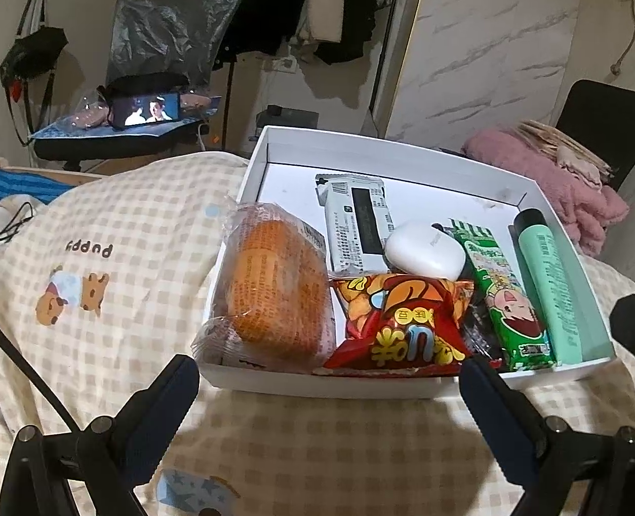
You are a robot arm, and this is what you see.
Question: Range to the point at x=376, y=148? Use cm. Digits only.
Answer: 24.6

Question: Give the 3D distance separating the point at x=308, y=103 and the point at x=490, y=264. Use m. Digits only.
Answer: 1.594

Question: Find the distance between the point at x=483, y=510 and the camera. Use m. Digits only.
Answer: 0.106

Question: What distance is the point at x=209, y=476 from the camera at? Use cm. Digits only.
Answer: 12.0

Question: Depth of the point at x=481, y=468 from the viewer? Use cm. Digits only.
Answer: 12.1

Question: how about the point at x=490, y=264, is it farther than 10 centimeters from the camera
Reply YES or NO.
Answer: YES.

